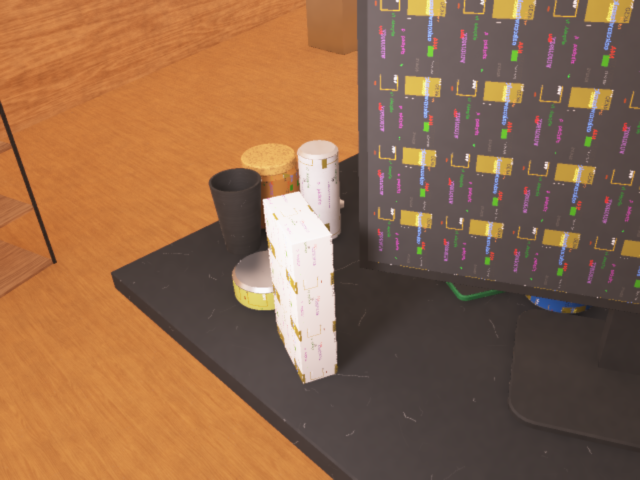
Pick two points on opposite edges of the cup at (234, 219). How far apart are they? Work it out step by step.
Actual size: about 11.6 cm
Edge pixels: (234, 168), (234, 254)
Size in the image = 254 - 168 = 86 px
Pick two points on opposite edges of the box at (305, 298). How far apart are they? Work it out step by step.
Actual size: about 19.3 cm
Edge pixels: (294, 193), (315, 379)
Size in the image = sqrt((315 - 294)^2 + (379 - 193)^2) = 187 px
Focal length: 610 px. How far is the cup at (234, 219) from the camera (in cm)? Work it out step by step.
Distance = focal length * actual size / size in the image = 610 * 11.6 / 86 = 82.3 cm
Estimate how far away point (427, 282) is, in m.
0.76
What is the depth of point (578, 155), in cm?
49.9
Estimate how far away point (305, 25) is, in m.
4.68
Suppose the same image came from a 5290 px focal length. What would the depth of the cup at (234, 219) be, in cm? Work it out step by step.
Distance = focal length * actual size / size in the image = 5290 * 11.6 / 86 = 713.5 cm
